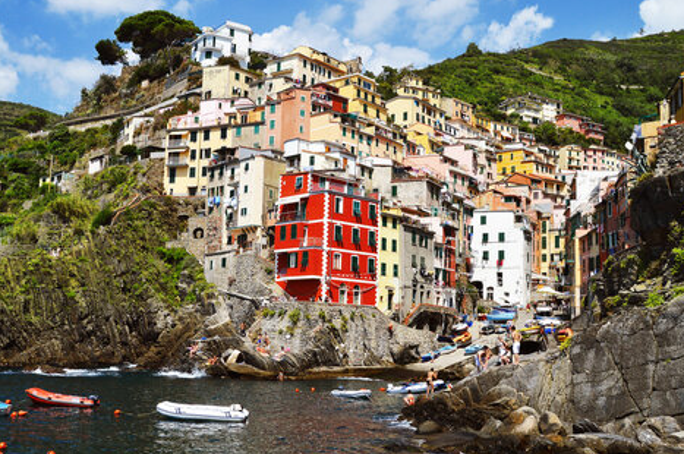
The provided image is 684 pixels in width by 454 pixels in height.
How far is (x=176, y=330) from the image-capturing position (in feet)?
216

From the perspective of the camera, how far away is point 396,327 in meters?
66.0

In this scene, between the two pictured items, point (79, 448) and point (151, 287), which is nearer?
point (79, 448)

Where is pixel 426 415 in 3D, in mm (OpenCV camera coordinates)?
(4629, 10295, 35415)

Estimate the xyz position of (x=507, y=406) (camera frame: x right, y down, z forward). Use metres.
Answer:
(8.18, 8.90, 32.24)

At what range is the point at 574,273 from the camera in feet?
234

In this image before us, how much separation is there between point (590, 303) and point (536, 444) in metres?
28.7

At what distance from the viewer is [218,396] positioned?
145 feet

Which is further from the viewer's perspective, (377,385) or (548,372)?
(377,385)

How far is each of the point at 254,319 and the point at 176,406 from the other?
93.7 feet

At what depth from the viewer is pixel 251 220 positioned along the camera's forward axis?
71.9 m

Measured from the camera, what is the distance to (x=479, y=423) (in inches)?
1266

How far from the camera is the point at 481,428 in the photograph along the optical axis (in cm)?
3176

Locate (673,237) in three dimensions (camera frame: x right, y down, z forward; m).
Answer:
(17.67, 0.59, 35.21)

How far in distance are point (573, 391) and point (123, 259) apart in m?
53.9

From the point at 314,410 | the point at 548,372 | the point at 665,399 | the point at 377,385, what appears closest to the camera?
the point at 665,399

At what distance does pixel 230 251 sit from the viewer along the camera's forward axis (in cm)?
7071

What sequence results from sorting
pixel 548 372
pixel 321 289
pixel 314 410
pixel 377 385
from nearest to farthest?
pixel 548 372 → pixel 314 410 → pixel 377 385 → pixel 321 289

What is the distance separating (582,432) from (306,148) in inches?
2082

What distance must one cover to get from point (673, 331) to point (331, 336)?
120 ft

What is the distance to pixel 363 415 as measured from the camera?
38756 millimetres

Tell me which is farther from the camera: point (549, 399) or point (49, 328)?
point (49, 328)

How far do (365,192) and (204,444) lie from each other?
161 ft
